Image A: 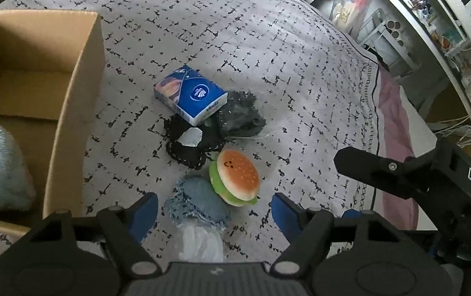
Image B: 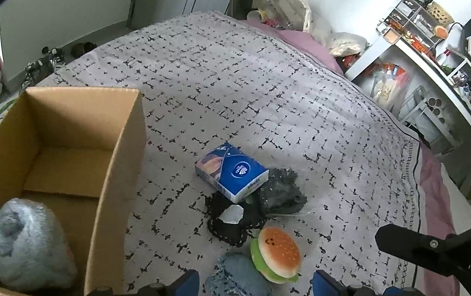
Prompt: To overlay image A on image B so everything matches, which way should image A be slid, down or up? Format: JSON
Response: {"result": "down"}

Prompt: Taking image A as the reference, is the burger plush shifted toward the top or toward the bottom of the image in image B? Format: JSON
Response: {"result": "toward the bottom"}

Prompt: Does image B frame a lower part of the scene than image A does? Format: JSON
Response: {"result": "no"}

